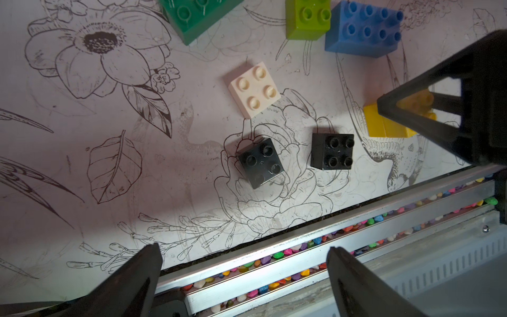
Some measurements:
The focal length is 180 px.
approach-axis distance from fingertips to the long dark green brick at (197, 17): 10 cm
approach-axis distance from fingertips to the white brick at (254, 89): 9 cm
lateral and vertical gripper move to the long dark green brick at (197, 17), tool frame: Left by 3 cm; up by 11 cm
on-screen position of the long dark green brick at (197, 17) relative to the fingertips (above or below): Above
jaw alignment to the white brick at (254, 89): Right by 1 cm; up by 7 cm
